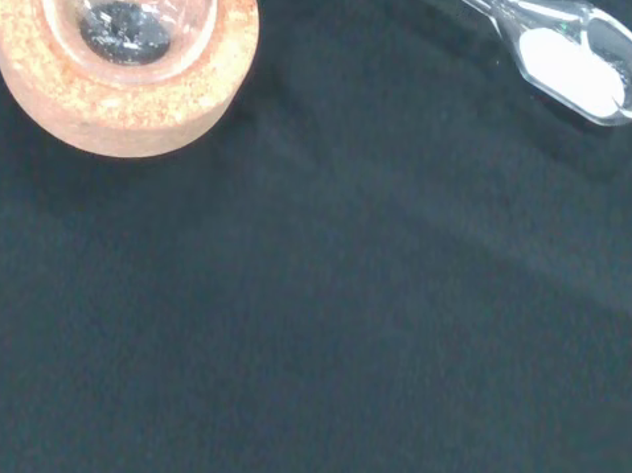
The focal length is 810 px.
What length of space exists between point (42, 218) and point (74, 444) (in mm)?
68

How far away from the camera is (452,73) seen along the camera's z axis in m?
0.308

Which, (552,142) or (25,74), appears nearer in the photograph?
(25,74)

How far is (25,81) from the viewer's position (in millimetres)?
230

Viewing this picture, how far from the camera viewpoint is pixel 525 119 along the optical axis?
0.314m

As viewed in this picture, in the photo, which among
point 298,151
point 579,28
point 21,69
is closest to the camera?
point 21,69

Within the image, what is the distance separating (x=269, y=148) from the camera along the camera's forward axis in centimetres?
27.7

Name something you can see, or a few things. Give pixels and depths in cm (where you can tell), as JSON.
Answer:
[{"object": "flask", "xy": [130, 16], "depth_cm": 22.9}, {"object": "ring", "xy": [117, 93]}]

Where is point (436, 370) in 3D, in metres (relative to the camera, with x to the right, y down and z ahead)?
(0.042, 0.046, 0.280)

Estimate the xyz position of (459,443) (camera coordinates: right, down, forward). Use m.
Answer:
(0.048, 0.070, 0.277)

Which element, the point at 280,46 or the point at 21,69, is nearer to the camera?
the point at 21,69

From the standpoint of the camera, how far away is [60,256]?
248 millimetres

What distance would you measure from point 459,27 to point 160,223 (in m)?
0.142

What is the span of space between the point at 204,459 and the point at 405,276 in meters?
0.091

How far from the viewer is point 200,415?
0.252 meters

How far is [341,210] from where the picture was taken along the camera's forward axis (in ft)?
0.922

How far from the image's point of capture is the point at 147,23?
0.233 m

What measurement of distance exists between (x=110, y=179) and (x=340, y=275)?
8.3cm
